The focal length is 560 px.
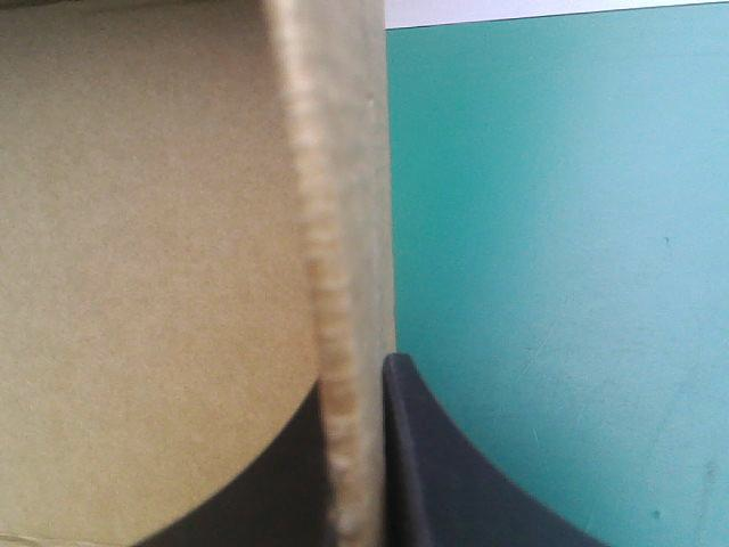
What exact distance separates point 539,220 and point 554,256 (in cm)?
3.3

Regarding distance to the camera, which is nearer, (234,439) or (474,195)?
(234,439)

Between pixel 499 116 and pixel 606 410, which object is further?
pixel 499 116

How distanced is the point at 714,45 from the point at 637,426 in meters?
0.303

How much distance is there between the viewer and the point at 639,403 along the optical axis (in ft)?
1.138

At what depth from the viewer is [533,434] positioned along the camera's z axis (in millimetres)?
363

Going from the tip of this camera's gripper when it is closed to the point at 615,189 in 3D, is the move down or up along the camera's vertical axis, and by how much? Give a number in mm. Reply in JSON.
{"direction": "up", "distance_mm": 74}

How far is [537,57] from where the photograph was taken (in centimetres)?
50.6

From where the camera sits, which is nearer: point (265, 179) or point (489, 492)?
point (489, 492)

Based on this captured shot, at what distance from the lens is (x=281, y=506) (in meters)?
0.066

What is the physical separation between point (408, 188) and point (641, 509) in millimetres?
290

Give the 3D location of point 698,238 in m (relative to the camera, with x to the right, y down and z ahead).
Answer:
(0.223, -0.006, 0.378)

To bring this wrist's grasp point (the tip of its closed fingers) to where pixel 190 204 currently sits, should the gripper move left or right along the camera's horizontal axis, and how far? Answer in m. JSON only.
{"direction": "left", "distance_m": 0.054}

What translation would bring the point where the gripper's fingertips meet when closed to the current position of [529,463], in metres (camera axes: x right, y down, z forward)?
(0.103, 0.104, 0.234)

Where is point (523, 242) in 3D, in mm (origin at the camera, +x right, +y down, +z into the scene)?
(121, -4, 427)

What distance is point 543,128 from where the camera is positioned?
467 millimetres

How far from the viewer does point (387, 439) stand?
0.325 feet

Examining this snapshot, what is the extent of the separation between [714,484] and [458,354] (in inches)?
6.52

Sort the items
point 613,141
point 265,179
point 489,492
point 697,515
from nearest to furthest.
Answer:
point 489,492 < point 265,179 < point 697,515 < point 613,141

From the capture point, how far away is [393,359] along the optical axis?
0.375 feet

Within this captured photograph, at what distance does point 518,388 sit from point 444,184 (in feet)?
0.600

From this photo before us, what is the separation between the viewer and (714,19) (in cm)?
45.0

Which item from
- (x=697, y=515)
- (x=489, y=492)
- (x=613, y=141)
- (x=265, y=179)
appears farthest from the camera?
(x=613, y=141)

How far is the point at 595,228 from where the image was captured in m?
0.410

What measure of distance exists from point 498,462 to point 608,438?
0.069 meters

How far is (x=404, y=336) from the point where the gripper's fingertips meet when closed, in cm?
31.0

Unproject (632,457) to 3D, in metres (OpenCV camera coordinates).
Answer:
(0.159, 0.124, 0.336)
